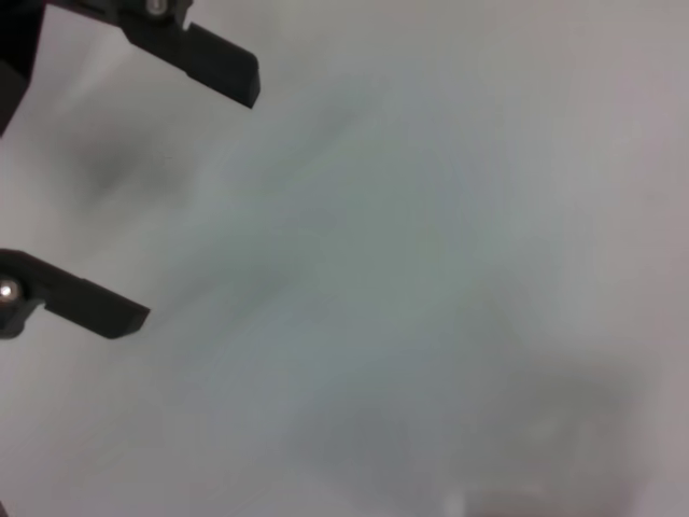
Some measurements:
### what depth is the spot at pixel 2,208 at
249 mm

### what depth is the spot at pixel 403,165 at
215 mm

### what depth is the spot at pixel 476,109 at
212 mm

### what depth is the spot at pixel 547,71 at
208 mm

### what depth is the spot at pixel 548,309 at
200 mm

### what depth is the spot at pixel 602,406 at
194 mm

